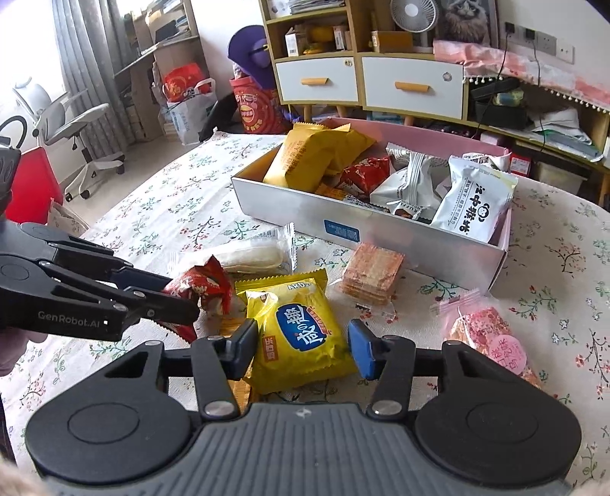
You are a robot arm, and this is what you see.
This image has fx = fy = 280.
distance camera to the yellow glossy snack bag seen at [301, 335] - 14.5 centimeters
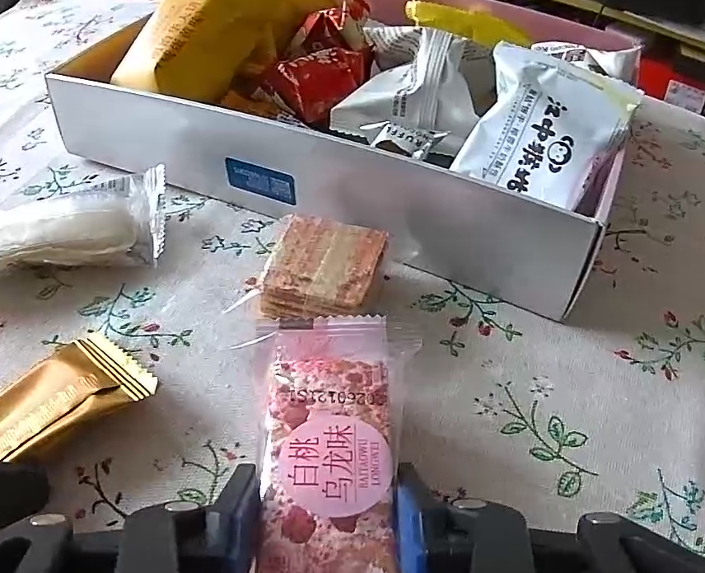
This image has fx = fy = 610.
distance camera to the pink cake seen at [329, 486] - 12.3 centimeters
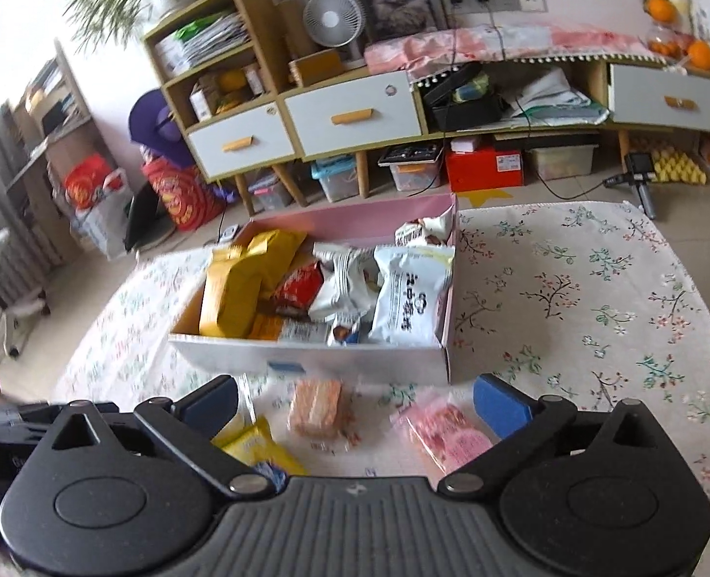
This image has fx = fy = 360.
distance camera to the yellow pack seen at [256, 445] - 22.0 centimeters
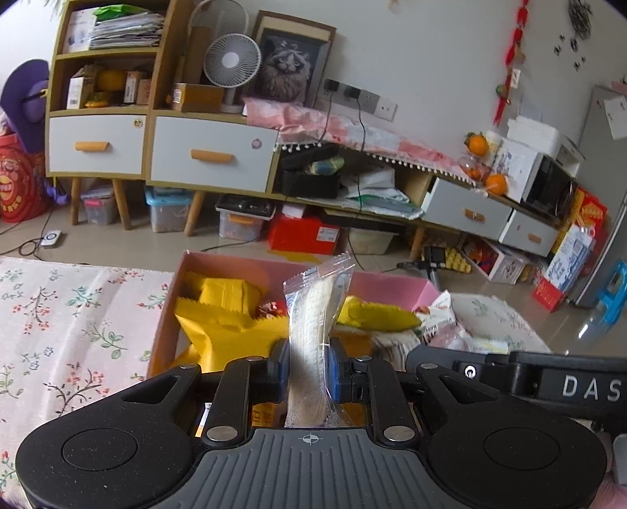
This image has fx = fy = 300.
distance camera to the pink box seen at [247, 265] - 25.2 centimeters
